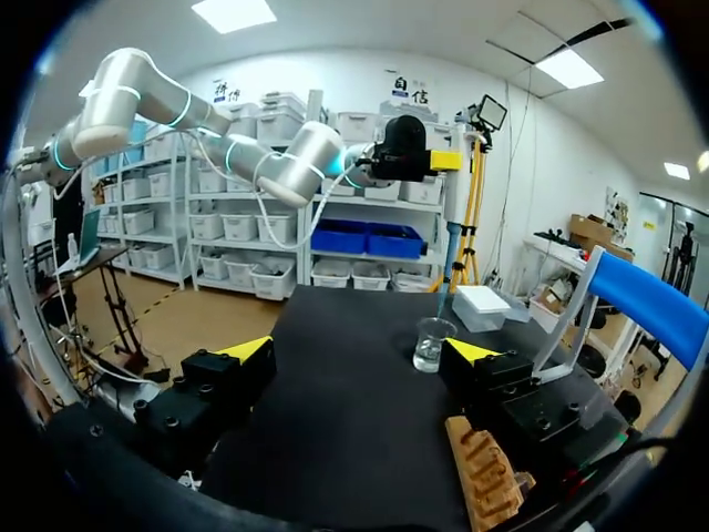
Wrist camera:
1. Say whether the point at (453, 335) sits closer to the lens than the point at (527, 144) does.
yes
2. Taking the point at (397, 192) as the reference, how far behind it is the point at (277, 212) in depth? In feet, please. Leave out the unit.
1.6
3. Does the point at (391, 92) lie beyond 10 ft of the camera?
no
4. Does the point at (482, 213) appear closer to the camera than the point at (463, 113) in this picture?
no
